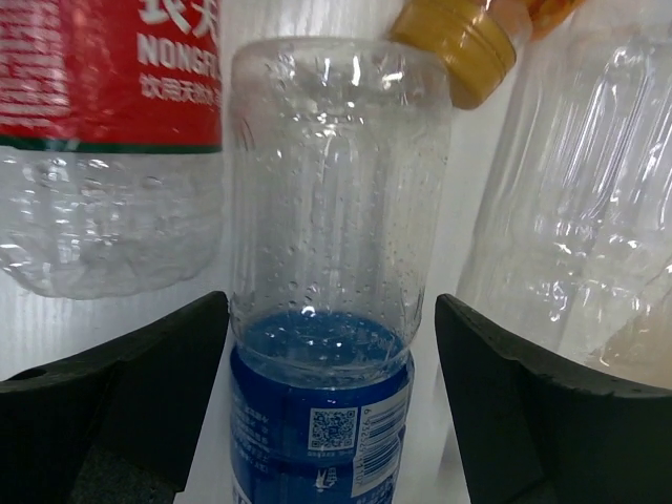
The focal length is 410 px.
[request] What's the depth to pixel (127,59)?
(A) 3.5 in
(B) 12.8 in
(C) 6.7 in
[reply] (A) 3.5 in
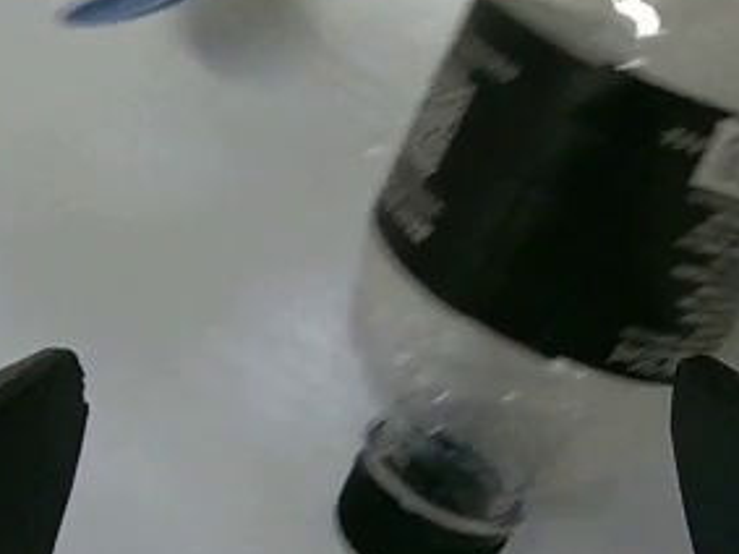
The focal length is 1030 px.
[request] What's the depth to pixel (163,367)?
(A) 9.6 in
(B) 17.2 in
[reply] (A) 9.6 in
